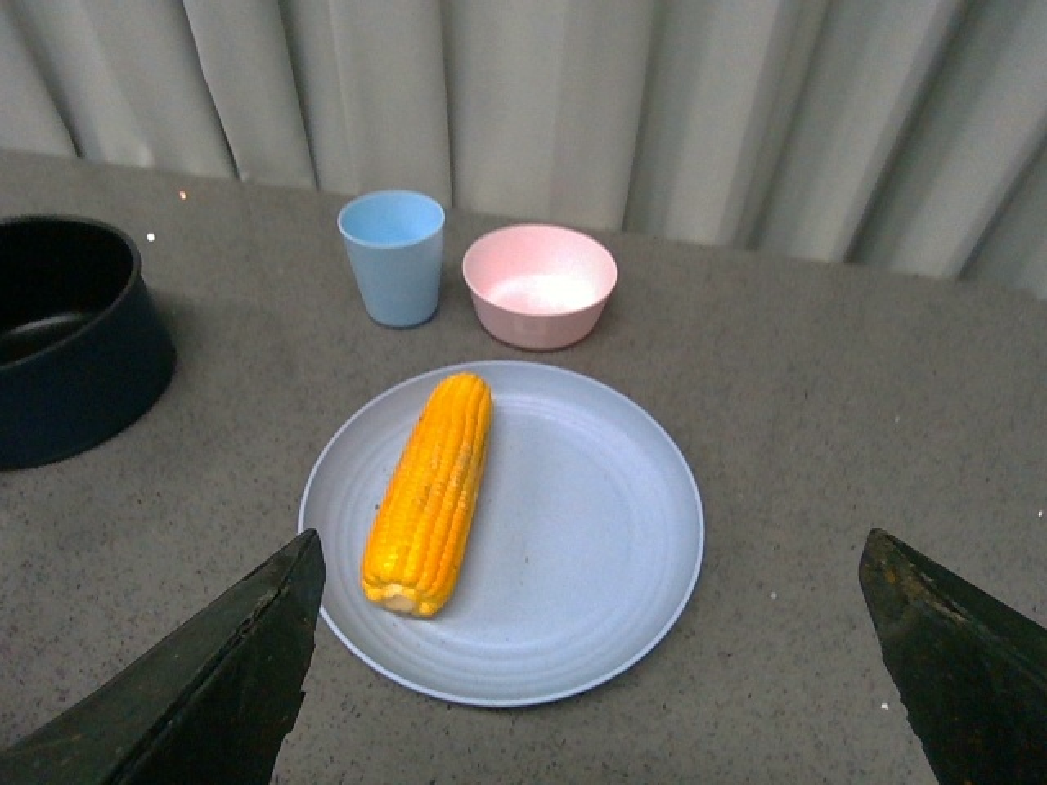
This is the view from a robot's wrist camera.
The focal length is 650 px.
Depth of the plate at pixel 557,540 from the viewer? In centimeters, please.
Approx. 38.1 cm.
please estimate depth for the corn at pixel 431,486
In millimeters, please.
Approx. 347 mm.
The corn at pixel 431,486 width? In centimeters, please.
Approx. 4.8 cm.
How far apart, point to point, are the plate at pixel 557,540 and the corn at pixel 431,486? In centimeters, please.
Approx. 8.5 cm.
